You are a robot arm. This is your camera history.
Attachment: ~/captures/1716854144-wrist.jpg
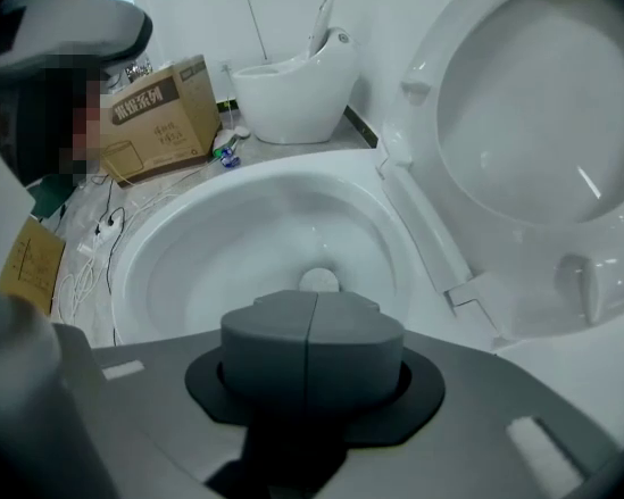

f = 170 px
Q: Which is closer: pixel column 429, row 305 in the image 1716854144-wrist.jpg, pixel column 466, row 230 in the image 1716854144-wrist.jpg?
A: pixel column 466, row 230 in the image 1716854144-wrist.jpg
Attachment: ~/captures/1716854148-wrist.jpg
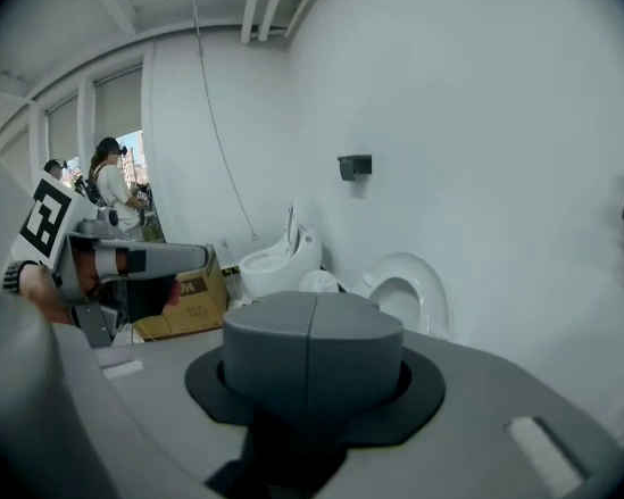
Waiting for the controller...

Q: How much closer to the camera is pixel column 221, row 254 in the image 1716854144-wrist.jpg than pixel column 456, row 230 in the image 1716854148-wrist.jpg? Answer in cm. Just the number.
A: 17.8
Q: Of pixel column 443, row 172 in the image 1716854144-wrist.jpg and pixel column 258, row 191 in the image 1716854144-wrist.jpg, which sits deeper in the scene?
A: pixel column 258, row 191 in the image 1716854144-wrist.jpg
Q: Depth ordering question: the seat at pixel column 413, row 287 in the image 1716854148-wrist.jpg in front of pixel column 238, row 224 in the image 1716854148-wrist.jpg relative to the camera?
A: yes
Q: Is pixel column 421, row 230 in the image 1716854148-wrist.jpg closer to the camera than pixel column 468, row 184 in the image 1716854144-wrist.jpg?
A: no
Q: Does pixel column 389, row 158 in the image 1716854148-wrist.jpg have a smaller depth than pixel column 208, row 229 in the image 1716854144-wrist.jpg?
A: no
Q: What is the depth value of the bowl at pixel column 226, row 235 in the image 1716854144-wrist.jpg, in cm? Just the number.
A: 30.1
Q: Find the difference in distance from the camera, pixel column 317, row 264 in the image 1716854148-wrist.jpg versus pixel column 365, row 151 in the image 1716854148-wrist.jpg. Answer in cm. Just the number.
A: 52.7
